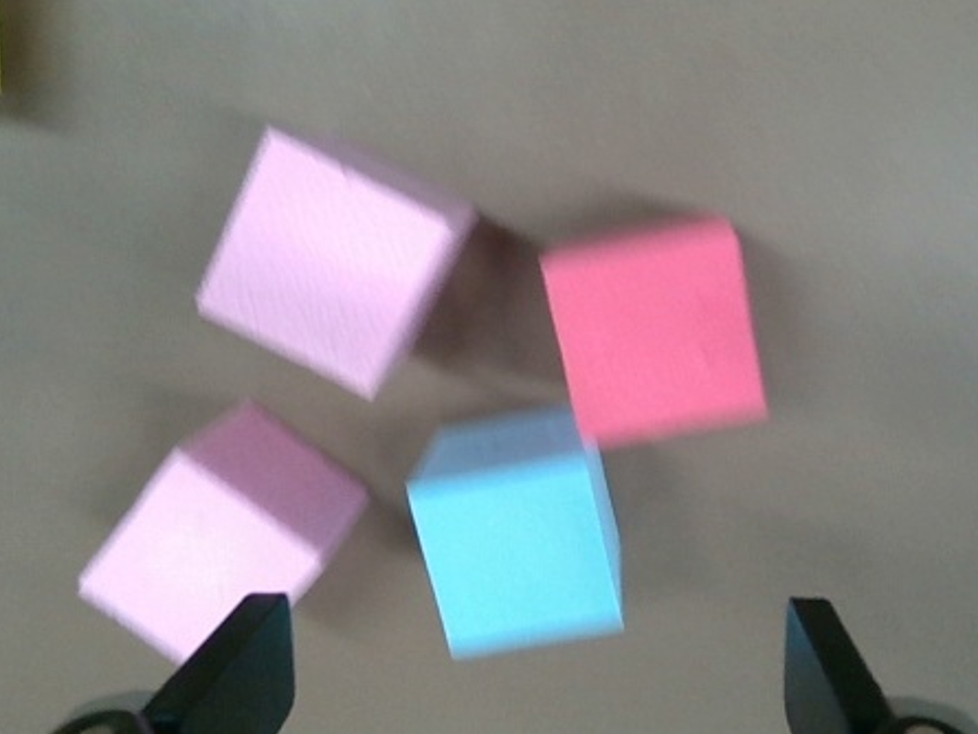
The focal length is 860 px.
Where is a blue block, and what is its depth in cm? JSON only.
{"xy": [508, 491], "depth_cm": 27.4}
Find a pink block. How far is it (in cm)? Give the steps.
Position in the image: (245, 510)
Edge pixels: (148, 486), (297, 596)
Apparent size = √((297 − 148)² + (596 − 486)²) = 185 px
Physical size ≈ 6.1 cm
Distance from the camera = focal length × physical size / apparent size = 860 × 6.1 / 185 = 28.4 cm
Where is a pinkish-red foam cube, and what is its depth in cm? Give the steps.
Position in the image: (651, 308)
Edge pixels: (561, 349), (749, 315)
Apparent size = √((749 − 561)² + (349 − 315)²) = 191 px
Physical size ≈ 5.9 cm
Distance from the camera = focal length × physical size / apparent size = 860 × 5.9 / 191 = 26.6 cm
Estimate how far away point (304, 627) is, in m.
0.356
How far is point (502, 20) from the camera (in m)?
0.304
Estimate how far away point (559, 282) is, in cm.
26.1
